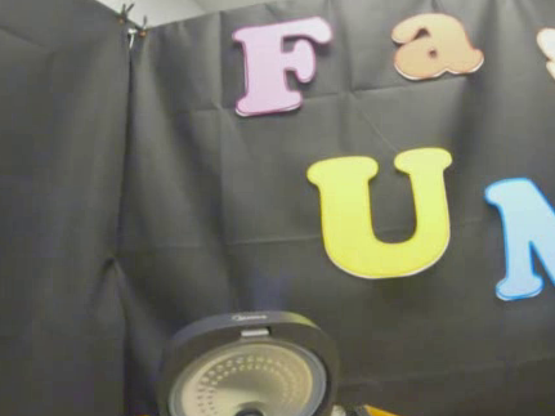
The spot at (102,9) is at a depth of 1207 mm.
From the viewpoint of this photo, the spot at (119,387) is 946 mm away.
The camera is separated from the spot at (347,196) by 972 mm.
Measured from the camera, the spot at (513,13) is 998 mm away.
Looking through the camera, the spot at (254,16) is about 1233 mm away.
